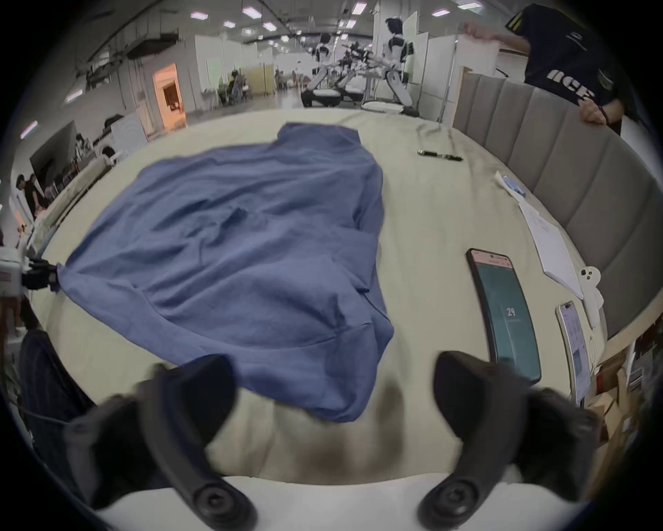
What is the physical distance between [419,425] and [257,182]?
0.330m

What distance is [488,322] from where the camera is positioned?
15.0cm

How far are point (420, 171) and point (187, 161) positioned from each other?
0.506m

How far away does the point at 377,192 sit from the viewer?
246 mm

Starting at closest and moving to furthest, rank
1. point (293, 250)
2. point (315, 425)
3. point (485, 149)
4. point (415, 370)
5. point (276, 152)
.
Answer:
1. point (315, 425)
2. point (415, 370)
3. point (293, 250)
4. point (276, 152)
5. point (485, 149)

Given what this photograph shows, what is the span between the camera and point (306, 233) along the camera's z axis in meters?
0.191

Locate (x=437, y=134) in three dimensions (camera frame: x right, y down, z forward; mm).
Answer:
(395, -488, 556)

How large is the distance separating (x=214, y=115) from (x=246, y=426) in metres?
6.169

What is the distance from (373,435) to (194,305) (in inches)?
6.96

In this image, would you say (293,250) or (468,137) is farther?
(468,137)

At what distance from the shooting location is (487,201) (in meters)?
0.294

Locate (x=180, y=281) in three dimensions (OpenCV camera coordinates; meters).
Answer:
(-0.151, 0.015, 0.159)

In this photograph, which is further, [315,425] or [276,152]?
[276,152]

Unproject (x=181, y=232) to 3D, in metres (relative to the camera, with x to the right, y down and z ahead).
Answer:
(-0.187, -0.041, 0.196)

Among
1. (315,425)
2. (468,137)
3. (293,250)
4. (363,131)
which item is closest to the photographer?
(315,425)

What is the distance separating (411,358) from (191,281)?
20.7 centimetres

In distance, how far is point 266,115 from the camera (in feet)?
2.148

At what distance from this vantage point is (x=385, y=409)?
0.116m

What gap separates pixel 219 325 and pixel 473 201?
0.414 meters

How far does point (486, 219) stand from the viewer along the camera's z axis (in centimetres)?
25.7

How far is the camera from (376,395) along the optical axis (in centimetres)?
12.2

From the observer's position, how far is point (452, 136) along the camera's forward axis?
0.582 m

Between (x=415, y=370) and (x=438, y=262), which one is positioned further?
(x=438, y=262)
